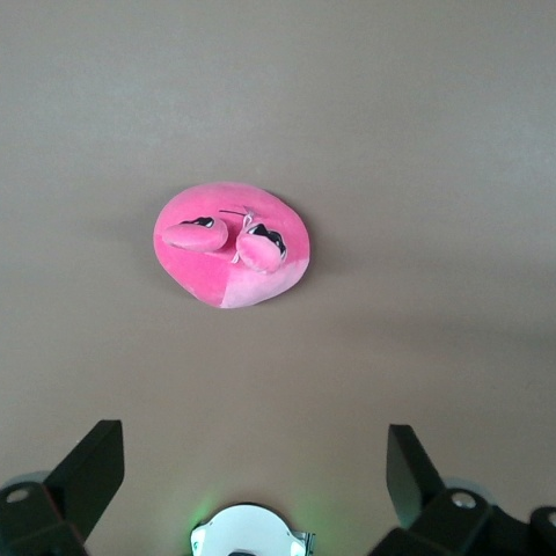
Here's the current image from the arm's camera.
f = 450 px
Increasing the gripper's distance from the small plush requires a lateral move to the right.
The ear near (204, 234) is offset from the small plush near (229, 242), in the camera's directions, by 1.9 centimetres left, 0.4 centimetres up and 3.9 centimetres back.
